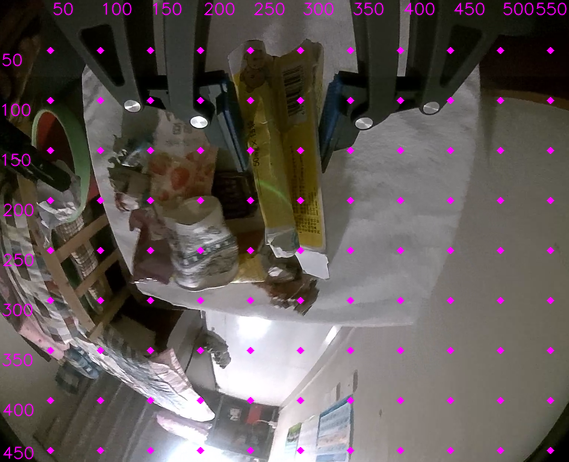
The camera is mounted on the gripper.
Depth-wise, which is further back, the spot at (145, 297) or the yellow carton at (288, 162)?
spot at (145, 297)
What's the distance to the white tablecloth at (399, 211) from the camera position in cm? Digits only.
23.3
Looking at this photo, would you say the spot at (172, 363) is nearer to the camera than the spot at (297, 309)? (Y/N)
N
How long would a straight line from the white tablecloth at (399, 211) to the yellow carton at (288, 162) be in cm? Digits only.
18.3
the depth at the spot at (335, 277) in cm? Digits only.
29.4
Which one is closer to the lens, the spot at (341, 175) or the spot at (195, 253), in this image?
spot at (195, 253)
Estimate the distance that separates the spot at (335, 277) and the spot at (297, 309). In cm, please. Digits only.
6.6
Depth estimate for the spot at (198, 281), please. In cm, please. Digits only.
20.7
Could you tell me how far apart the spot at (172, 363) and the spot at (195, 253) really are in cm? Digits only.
87.0
